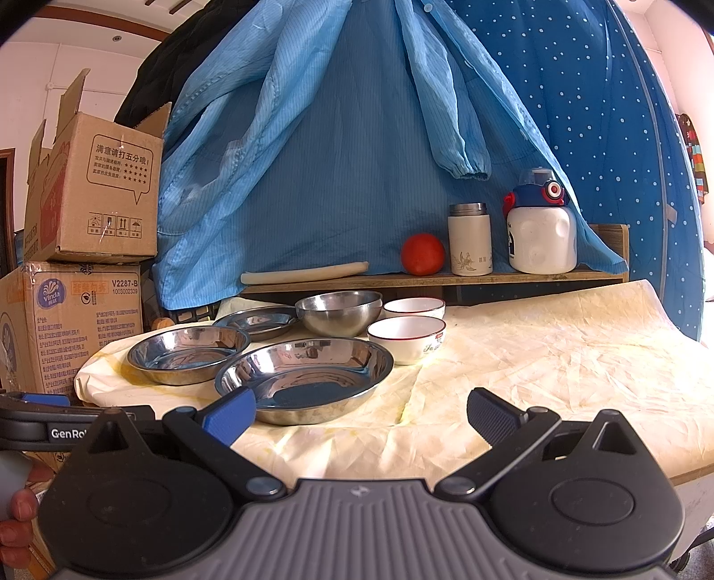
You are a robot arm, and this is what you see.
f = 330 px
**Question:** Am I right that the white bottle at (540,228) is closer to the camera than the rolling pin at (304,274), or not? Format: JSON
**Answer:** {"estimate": true}

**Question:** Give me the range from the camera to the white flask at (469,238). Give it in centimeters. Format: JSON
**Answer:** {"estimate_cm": 45.5}

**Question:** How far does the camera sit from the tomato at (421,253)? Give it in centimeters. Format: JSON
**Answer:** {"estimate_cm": 49.5}

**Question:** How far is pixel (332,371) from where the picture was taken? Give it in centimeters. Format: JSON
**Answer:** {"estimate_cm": 31.9}

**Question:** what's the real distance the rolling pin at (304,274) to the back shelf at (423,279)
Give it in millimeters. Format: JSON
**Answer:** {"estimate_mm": 201}

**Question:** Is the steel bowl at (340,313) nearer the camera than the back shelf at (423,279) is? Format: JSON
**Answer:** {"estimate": true}

